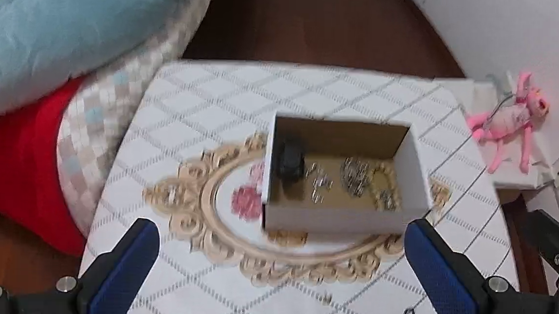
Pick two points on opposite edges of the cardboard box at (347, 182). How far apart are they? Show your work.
Real span ~ 13.4 cm
Edge pixels: (345, 233), (351, 120)
Span in the image = sqrt((351 - 345)**2 + (233 - 120)**2) = 113 px
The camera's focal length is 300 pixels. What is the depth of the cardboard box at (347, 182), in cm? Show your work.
Depth = focal length * real span / span in the image = 300 * 13.4 / 113 = 35.6 cm
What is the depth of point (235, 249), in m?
0.312
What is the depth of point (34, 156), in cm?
33.9
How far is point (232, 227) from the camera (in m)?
0.330
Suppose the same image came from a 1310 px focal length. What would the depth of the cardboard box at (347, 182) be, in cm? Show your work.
Depth = focal length * real span / span in the image = 1310 * 13.4 / 113 = 155.3 cm
